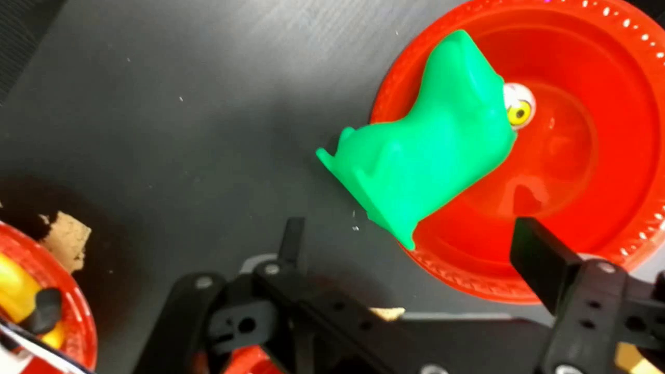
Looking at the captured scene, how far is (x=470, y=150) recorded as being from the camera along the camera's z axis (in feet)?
0.748

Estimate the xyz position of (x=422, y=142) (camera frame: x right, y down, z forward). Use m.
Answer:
(0.051, -0.027, 0.224)

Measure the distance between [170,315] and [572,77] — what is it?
0.243m

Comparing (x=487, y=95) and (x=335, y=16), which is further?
(x=335, y=16)

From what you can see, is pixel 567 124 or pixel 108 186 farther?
pixel 108 186

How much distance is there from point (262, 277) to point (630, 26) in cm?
21.7

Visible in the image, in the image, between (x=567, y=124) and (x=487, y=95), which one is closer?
(x=487, y=95)

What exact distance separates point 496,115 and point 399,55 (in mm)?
83

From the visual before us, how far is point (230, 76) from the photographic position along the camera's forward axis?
256 millimetres

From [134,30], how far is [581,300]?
0.271m

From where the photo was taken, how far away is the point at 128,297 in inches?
11.48

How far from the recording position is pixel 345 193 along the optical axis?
289mm

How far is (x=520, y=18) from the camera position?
0.210 metres

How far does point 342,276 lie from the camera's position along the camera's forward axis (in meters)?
0.307

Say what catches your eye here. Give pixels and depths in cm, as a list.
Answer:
- black tabletop (182,156): 26.7 cm
- red bowl (618,94): 21.2 cm

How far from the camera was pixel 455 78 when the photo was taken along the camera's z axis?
0.718 feet

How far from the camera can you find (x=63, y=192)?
0.264 m

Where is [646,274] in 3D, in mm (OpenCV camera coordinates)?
(265, 74, 326)
